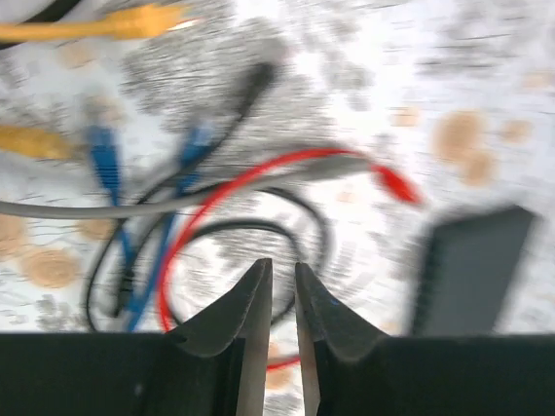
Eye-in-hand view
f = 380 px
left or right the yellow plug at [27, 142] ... Left
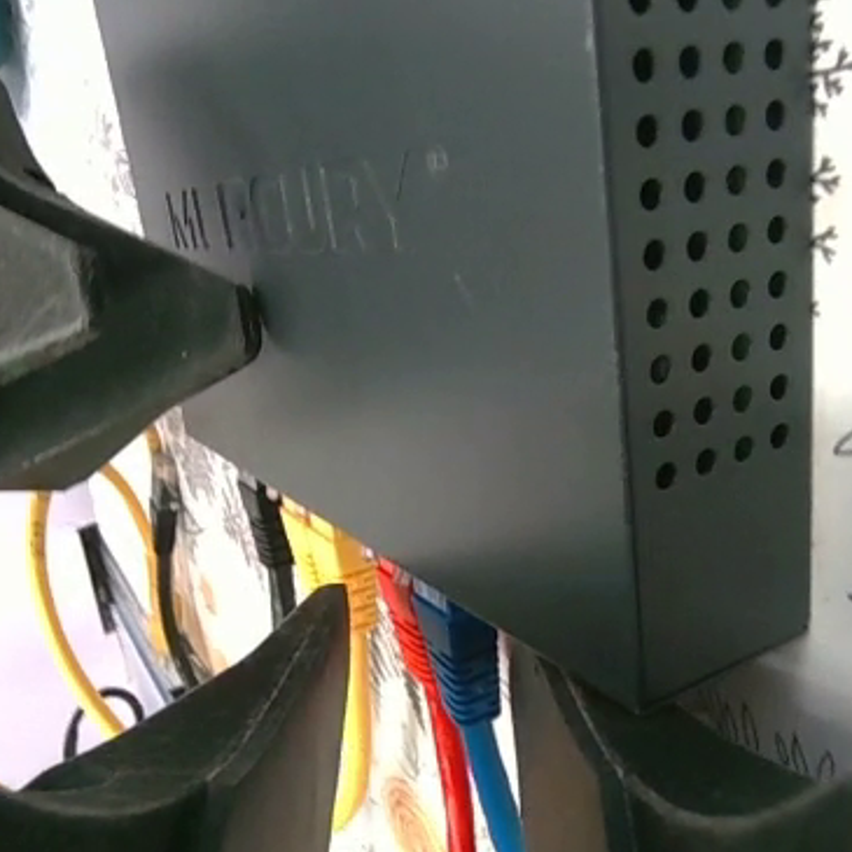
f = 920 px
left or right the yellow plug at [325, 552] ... Left
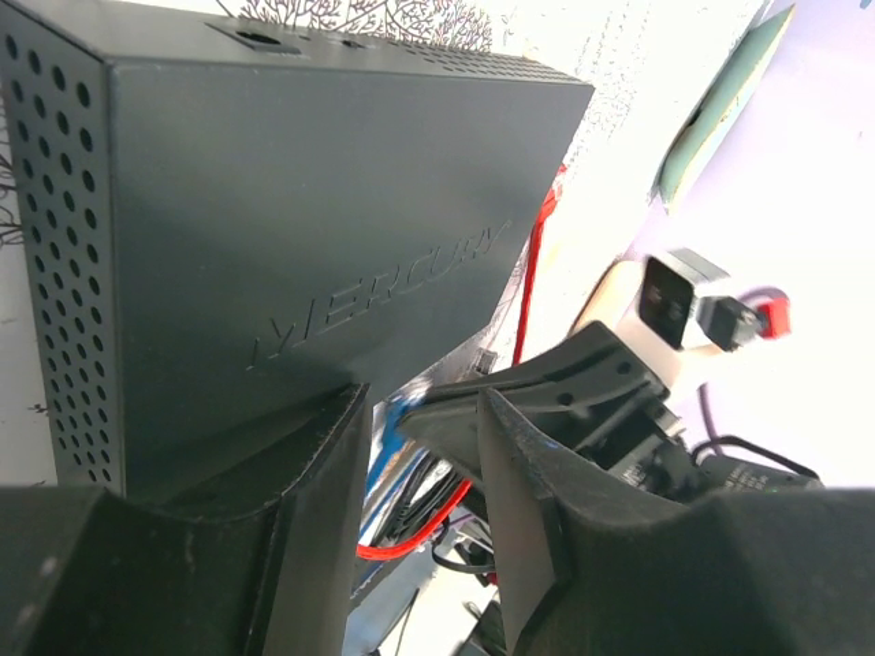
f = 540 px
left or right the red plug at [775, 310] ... Right
